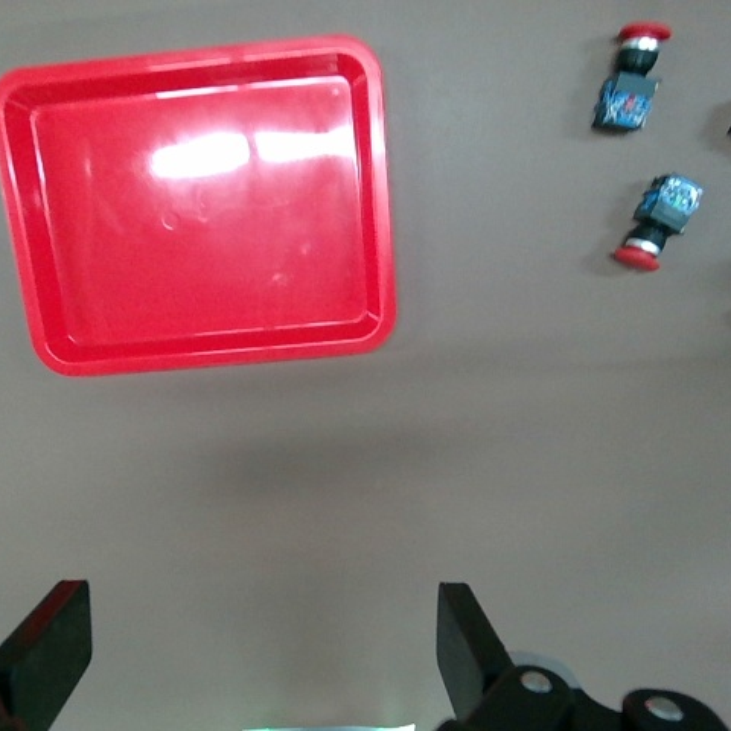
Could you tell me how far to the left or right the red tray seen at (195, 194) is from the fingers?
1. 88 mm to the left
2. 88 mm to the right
1. 88 mm to the left
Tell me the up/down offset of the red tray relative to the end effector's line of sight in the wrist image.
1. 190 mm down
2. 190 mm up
2. 190 mm up
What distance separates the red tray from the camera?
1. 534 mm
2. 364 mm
1. 534 mm
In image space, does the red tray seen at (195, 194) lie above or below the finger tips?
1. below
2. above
2. above
